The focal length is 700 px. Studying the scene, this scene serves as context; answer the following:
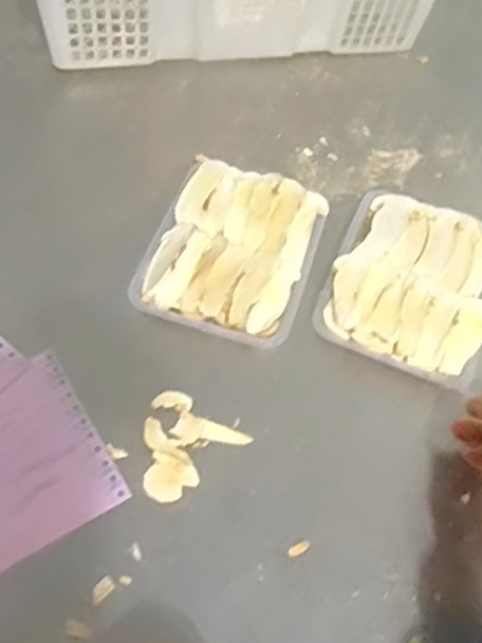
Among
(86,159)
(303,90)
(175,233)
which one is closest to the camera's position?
(175,233)

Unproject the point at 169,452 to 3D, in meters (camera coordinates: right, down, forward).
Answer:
(-0.051, 0.094, 0.516)

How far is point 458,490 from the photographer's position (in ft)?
1.718

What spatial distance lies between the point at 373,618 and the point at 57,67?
606 mm

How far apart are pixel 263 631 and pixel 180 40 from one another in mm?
569

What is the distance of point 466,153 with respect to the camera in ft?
2.368

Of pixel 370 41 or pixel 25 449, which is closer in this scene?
pixel 25 449

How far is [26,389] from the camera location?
1.766 ft

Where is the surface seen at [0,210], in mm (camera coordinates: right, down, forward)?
(-218, -101, 632)

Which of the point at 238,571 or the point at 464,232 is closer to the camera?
the point at 238,571

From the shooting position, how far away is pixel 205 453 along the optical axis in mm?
519

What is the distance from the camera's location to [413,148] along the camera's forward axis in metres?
0.719

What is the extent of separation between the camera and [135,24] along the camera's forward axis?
2.274ft

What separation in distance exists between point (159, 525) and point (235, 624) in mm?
80

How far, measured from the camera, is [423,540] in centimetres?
50.0

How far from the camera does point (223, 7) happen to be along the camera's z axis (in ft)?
2.278

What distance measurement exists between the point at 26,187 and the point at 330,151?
0.988 ft

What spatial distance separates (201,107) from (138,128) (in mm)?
73

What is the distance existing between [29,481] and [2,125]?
37.1cm

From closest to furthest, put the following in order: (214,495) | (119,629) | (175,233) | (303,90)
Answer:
(119,629) → (214,495) → (175,233) → (303,90)

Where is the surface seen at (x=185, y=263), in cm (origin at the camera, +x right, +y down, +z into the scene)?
(-4.6, -4.9, 58.1)

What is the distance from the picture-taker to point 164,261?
58.2cm

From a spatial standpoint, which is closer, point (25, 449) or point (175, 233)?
point (25, 449)
